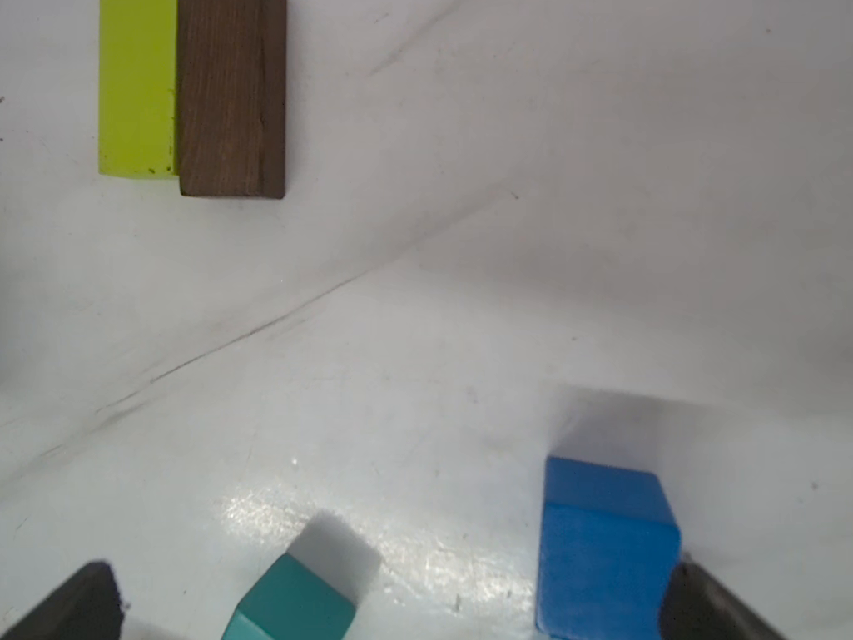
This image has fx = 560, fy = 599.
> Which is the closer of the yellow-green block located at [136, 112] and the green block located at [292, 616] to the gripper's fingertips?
the green block
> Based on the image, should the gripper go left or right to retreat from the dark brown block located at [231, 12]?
right
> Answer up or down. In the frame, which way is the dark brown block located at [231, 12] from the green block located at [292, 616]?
up
